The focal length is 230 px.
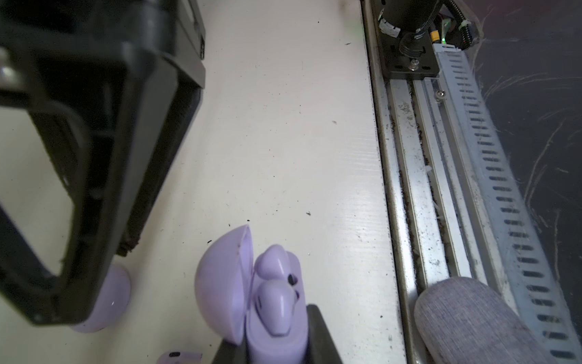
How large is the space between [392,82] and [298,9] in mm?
205

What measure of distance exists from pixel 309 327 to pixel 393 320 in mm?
151

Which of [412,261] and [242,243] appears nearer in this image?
[242,243]

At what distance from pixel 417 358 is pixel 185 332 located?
0.185 m

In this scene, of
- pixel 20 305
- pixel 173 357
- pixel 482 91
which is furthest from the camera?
pixel 482 91

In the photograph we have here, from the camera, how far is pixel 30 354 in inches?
6.71

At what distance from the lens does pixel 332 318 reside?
191 mm

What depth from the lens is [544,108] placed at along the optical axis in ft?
0.961

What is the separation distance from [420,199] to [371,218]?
0.180ft

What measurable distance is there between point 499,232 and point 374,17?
32.5cm

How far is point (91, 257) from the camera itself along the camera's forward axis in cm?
6.0

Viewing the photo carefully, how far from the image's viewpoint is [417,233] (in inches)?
8.83

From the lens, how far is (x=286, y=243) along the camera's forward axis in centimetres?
21.7

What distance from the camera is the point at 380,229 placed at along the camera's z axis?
22.6 centimetres

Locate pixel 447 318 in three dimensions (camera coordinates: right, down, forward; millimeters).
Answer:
(110, 90, 166)

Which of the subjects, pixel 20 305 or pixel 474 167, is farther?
pixel 474 167

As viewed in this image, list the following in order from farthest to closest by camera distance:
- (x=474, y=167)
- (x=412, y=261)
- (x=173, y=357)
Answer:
(x=474, y=167), (x=412, y=261), (x=173, y=357)

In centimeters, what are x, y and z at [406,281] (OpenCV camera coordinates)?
(10.1, 8.2, 20.5)

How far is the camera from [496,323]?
0.519 ft

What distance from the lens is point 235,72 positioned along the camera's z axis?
1.049 feet

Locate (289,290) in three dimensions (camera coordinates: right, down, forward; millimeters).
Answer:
(-1, 35, 77)

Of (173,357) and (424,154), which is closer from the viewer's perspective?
(173,357)

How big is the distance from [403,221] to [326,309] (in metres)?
0.109
